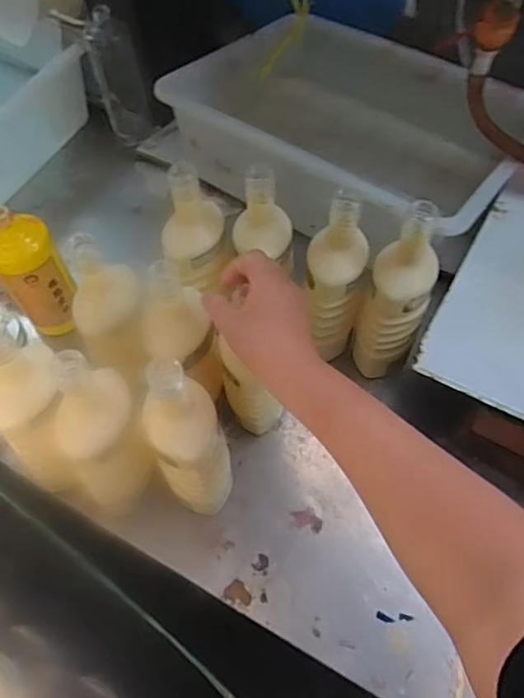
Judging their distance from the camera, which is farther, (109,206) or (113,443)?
(109,206)

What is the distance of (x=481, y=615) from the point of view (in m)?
0.301

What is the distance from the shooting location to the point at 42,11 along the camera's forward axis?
90.4cm

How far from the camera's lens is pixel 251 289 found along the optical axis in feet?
1.485

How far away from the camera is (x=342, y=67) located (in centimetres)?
91.6

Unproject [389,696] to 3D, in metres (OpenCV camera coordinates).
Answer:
(0.125, 0.343, 0.527)

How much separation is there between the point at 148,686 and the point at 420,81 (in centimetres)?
116.5

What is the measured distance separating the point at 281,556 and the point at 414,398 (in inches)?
10.14

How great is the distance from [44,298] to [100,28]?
427 millimetres

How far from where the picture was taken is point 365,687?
1.736ft

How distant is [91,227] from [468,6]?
63.4 cm

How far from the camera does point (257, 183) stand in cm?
56.1

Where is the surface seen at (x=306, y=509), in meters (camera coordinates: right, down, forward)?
(0.053, 0.189, 0.629)

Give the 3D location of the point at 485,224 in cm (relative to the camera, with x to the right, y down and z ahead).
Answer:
(28.9, -16.1, 69.2)

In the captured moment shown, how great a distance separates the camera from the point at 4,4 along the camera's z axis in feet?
2.997

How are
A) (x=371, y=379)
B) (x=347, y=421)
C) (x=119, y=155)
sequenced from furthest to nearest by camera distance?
(x=119, y=155) > (x=371, y=379) > (x=347, y=421)

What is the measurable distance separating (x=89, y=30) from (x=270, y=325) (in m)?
0.646

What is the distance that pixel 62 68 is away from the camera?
2.924ft

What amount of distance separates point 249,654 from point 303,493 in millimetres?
631

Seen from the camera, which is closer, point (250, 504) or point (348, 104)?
point (250, 504)

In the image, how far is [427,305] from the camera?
0.633 metres

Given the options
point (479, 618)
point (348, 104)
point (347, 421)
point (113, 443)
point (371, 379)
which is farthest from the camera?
point (348, 104)
